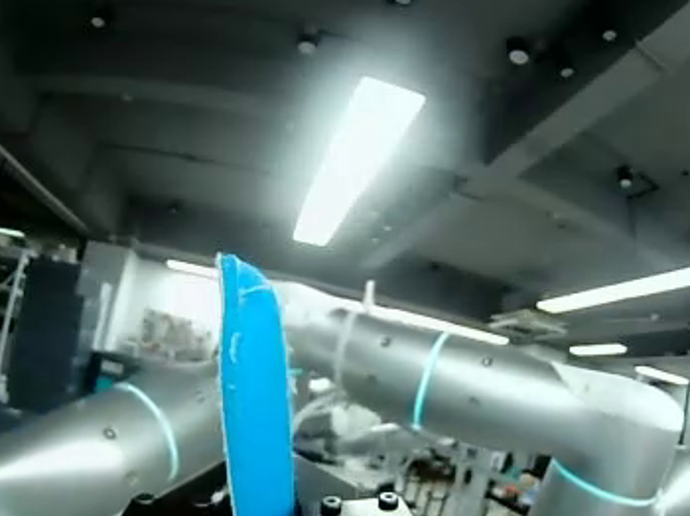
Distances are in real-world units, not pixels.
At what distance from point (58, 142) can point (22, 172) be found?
1.489 feet

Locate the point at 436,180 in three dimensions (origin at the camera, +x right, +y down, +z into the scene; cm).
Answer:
(66.6, -56.2, 291.8)

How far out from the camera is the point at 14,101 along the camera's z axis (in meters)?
2.115

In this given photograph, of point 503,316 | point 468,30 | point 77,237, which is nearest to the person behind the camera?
point 468,30

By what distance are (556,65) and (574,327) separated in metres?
3.967

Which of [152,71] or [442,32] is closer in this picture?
[442,32]

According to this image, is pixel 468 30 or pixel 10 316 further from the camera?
pixel 10 316

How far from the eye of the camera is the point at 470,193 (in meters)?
2.668

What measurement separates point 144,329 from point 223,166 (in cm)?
207.3

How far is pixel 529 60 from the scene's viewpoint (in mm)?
1756

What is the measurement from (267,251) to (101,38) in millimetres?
2814

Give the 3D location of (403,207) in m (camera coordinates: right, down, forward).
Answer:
(0.483, -0.415, 3.402)

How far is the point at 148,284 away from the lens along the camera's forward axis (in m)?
4.191

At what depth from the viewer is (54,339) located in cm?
144.2

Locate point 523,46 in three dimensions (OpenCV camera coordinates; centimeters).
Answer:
(89.0, -102.1, 168.5)

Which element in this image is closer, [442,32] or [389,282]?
[442,32]

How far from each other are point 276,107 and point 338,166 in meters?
0.497

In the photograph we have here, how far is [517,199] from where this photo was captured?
2797mm

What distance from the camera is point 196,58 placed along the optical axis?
7.093ft

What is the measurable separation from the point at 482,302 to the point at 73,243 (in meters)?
4.647

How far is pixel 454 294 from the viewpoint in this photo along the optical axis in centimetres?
460.5

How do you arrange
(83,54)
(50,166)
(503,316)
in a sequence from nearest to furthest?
(83,54) < (50,166) < (503,316)

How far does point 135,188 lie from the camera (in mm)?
3775
